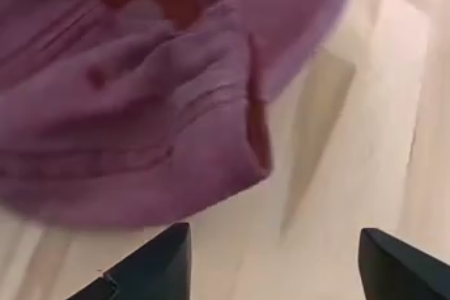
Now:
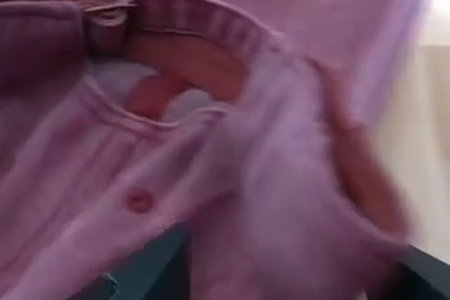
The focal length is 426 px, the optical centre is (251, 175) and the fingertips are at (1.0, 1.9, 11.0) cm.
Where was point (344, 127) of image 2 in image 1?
[257, 99]
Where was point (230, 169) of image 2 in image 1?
[164, 80]
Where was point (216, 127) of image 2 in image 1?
[163, 44]
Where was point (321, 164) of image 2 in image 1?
[234, 121]
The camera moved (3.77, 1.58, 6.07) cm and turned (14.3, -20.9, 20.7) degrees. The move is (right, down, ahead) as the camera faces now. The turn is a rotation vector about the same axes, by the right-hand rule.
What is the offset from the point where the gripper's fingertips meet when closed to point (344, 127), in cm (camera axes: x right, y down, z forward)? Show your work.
In image 1: (257, 99)
Lens distortion: small
Corrected for the turn = (257, 99) rotated by (-14.3, 20.9, -20.7) degrees = (406, 177)
Shift in x = 406 − 344 = 62 px
Pixels from centre = 406 − 251 = 155 px
Depth = (focal length × move right − pixels from centre × move ahead) ÷ shift = (426 × 3.77 − 155 × 6.07) ÷ 62 = (1606.02 − 940.85) ÷ 62 = 665.17 ÷ 62 = 10.7 cm
Right of the camera = (x − centre x) × depth ÷ focal length = (344 − 251) × 10.7 ÷ 426 = 2.3 cm
Down from the camera = (y − centre y) × depth ÷ focal length = (127 − 175) × 10.7 ÷ 426 = -1.2 cm
Offset = (right, down, depth) − fingertips = (2.3, -1.2, 10.7) − (1.0, 1.9, 11.0) = (1.3, -3.1, -0.3) cm
Is that point where the fingertips would close? no
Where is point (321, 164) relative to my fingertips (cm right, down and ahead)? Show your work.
In image 1: (234, 121)
Lens distortion: small
Corrected for the turn = (234, 121) rotated by (-14.3, 20.9, -20.7) degrees = (392, 207)
Shift in x = 392 − 321 = 71 px
Pixels from centre = 392 − 251 = 141 px
Depth = (focal length × move right − pixels from centre × move ahead) ÷ shift = (426 × 3.77 − 141 × 6.07) ÷ 71 = (1606.02 − 855.87) ÷ 71 = 750.15 ÷ 71 = 10.6 cm
Right of the camera = (x − centre x) × depth ÷ focal length = (321 − 251) × 10.6 ÷ 426 = 1.7 cm
Down from the camera = (y − centre y) × depth ÷ focal length = (164 − 175) × 10.6 ÷ 426 = -0.3 cm
Offset = (right, down, depth) − fingertips = (1.7, -0.3, 10.6) − (1.0, 1.9, 11.0) = (0.7, -2.2, -0.4) cm
Is that point where the fingertips would close? no
